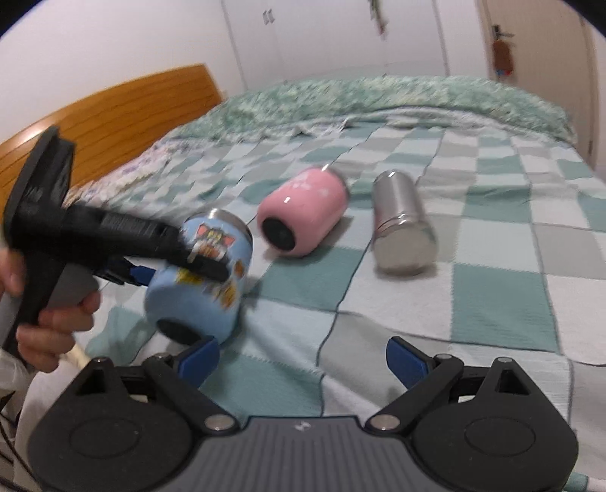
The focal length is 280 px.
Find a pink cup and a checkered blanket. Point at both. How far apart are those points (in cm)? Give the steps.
Pink cup: at (303, 215), depth ≈ 29.2 cm
Checkered blanket: at (491, 265), depth ≈ 23.6 cm
Offset across the image ≈ 19.5 cm
Depth offset = 29.2 − 23.6 = 5.6 cm
Total distance = √(offset across the image² + depth offset²) = √(19.5² + 5.6²) = 20.3 cm
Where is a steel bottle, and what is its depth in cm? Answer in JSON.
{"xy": [402, 223], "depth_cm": 24.1}
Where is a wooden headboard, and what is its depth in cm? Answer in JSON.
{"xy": [114, 120], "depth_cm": 119.2}
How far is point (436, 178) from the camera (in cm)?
42.7
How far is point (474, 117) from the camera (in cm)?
62.2
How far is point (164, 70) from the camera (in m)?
1.431
